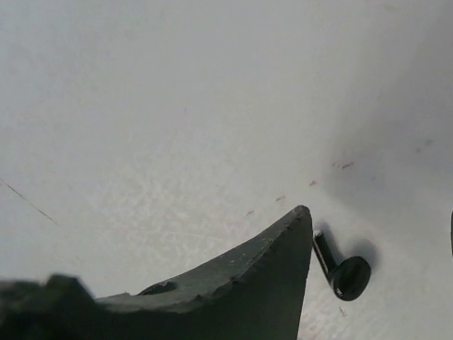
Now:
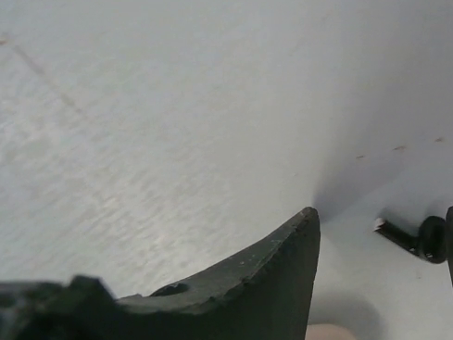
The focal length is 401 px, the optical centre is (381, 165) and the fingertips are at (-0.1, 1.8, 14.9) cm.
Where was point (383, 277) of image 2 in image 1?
[310, 314]
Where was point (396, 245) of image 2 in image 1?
[322, 272]
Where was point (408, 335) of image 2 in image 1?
out of view
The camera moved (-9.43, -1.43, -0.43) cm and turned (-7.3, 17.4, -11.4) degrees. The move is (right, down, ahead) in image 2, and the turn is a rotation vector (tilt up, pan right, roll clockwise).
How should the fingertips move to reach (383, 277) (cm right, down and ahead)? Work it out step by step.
Same point in image 1: (310, 314)
Lens distortion: small
With the camera's turn undone = (310, 314) rotated by (7.3, -17.4, 11.4) degrees = (152, 241)
Shift in x = 152 - 383 = -231 px
Pixels from centre = 152 - 381 = -229 px
Depth = (focal length * move right - pixels from centre * move ahead) / shift = (401 * (-9.43) - (-229) * (-0.43)) / (-231) = (-3781.43 - 98.47) / (-231) = -3879.9 / (-231) = 16.8 cm
Right of the camera = (x - centre x) * depth / focal length = (383 - 381) * 16.8 / 401 = 0.1 cm
Down from the camera = (y - centre y) * depth / focal length = (277 - 165) * 16.8 / 401 = 4.7 cm
Offset = (right, down, depth) - fingertips = (0.1, 4.7, 16.8) - (-0.1, 1.8, 14.9) = (0.2, 2.9, 1.9) cm
Is that point where the fingertips would close? no
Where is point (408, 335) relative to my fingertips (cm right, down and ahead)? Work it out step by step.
Same point in image 1: out of view, so can't triangulate
Depth by eye ~ 18.0 cm
Right of the camera = (x - centre x) * depth / focal length = (408 - 381) * 18.0 / 401 = 1.2 cm
Down from the camera = (y - centre y) * depth / focal length = (335 - 165) * 18.0 / 401 = 7.6 cm
Offset = (right, down, depth) - fingertips = (1.2, 7.6, 18.0) - (-0.1, 1.8, 14.9) = (1.3, 5.8, 3.1) cm
Is that point where the fingertips would close? no
